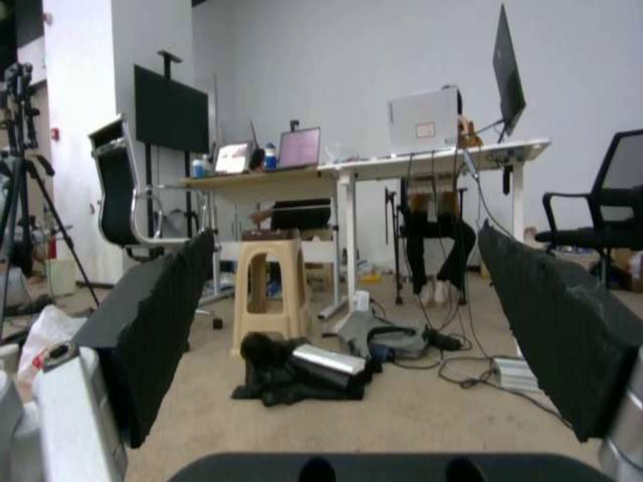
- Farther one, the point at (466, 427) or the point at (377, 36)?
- the point at (377, 36)
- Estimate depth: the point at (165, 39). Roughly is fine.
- 364 cm
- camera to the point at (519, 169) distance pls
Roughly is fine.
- 169 cm
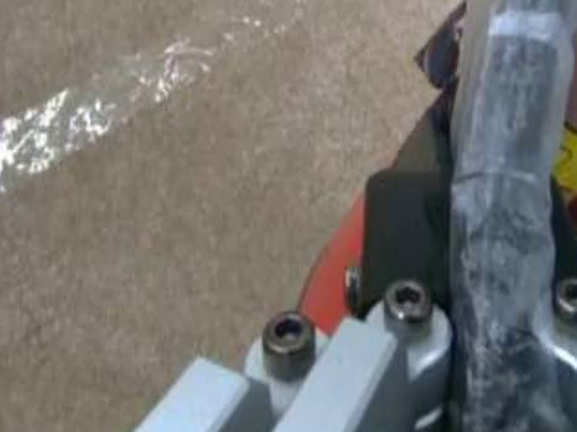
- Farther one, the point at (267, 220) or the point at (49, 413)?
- the point at (267, 220)
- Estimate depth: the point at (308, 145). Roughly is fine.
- 54 cm
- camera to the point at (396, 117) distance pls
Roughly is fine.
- 56 cm
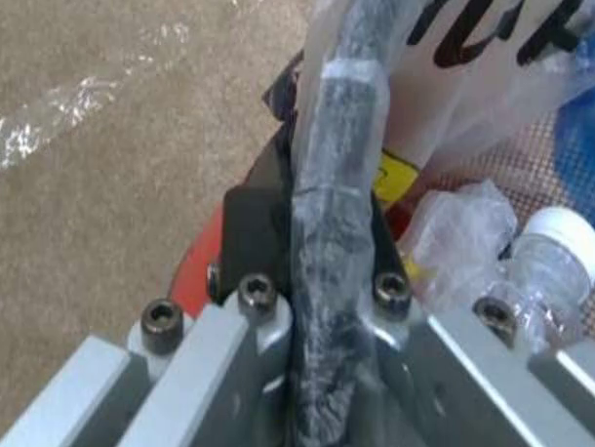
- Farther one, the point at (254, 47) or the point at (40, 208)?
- the point at (254, 47)
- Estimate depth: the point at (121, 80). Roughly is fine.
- 52 cm
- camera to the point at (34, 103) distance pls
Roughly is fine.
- 48 cm
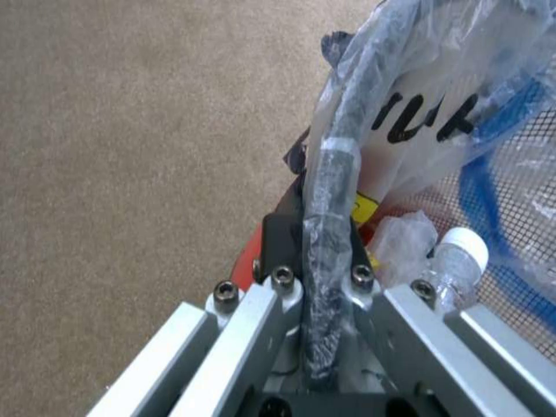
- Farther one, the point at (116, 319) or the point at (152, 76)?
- the point at (152, 76)
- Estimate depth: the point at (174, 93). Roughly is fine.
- 54 cm
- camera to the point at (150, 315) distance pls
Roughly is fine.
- 38 cm
